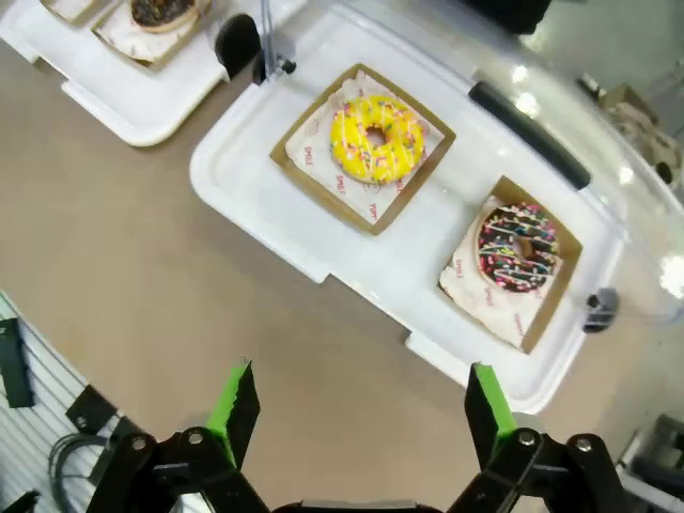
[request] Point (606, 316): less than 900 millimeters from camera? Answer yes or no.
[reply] Yes
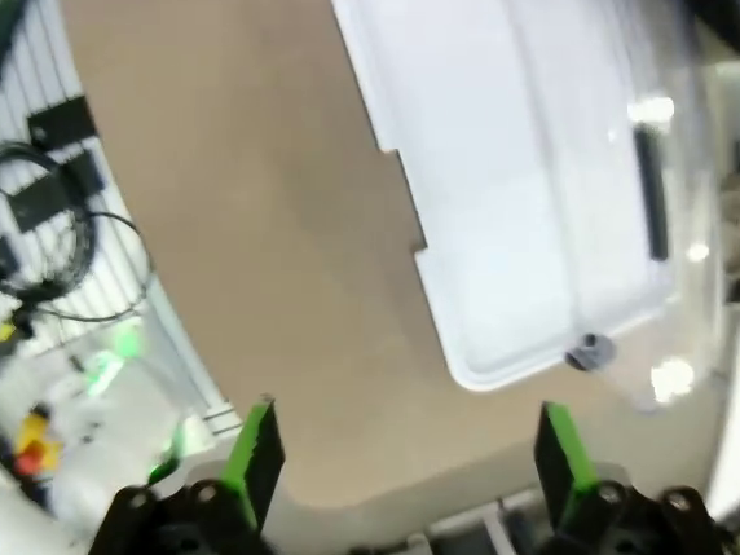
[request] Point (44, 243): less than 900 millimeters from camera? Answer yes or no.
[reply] Yes
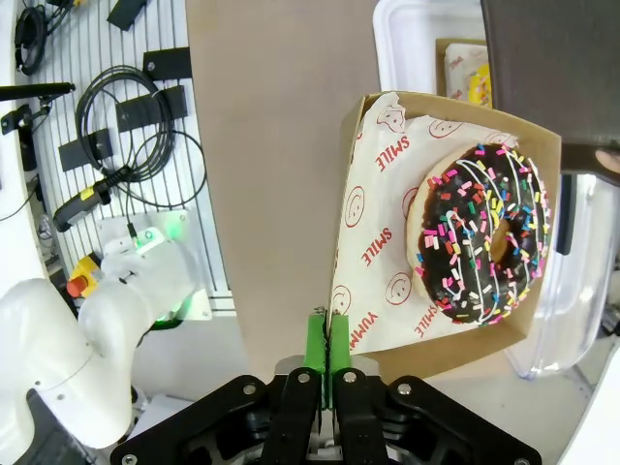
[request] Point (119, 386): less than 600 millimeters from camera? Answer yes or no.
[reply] Yes
